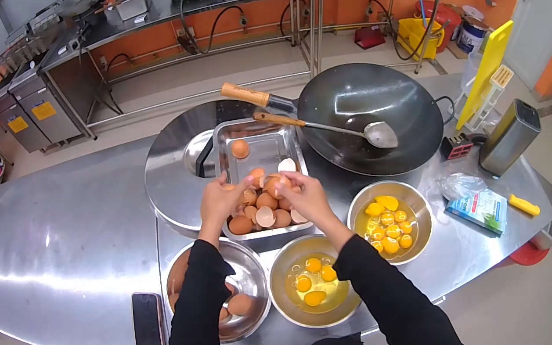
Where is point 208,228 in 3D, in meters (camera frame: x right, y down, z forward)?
(-0.113, 0.095, 0.441)

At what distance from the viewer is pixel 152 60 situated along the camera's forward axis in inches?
91.88

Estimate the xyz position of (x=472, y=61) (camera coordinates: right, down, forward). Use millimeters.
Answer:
(687, -378, 703)

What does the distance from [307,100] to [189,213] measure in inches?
17.06

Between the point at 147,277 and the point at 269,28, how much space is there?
2.344m

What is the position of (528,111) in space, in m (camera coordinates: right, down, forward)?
(0.667, -0.143, 0.471)

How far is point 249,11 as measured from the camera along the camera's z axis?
214.3cm

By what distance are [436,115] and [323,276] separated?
0.494 m

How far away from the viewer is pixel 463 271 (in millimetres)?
520

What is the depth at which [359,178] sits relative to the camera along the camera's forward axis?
668mm

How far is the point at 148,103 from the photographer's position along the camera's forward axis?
2126 mm

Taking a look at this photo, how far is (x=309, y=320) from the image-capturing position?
0.490 meters

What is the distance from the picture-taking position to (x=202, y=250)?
421 millimetres

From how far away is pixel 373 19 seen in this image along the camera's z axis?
2.282 m

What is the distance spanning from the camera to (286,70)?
6.672 feet

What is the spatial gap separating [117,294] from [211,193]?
1.373 feet

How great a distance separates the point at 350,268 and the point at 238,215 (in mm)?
274
